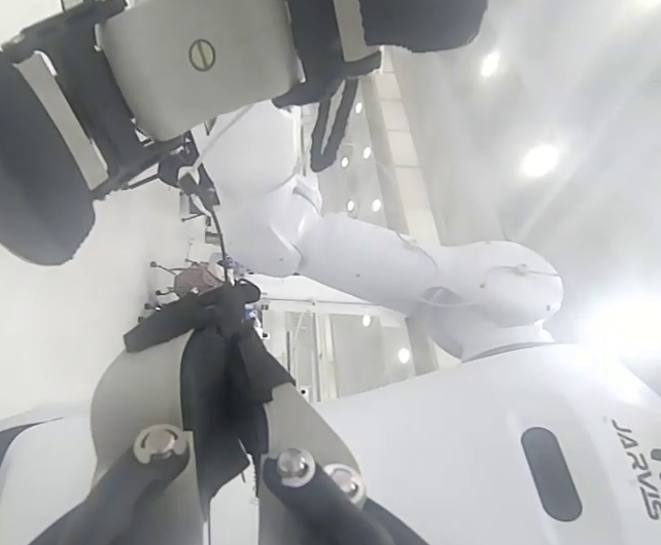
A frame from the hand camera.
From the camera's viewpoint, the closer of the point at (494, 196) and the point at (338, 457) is the point at (338, 457).
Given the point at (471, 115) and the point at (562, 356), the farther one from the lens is the point at (471, 115).
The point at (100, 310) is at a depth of 2722mm.
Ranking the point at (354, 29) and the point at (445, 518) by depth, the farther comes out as the point at (445, 518).
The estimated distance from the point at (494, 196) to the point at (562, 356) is 5554mm.
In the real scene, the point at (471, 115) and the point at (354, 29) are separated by 6311mm, point to point.
